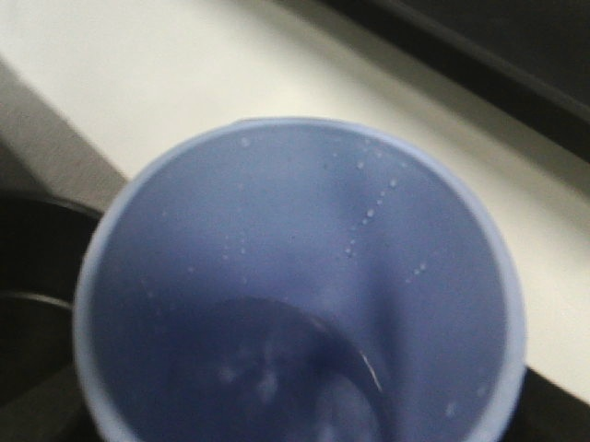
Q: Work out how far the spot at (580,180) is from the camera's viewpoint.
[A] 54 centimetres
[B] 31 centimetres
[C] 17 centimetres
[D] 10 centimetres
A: B
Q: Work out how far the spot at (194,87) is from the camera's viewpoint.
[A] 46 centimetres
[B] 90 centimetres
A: A
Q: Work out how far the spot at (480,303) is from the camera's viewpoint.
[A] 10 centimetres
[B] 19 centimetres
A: A
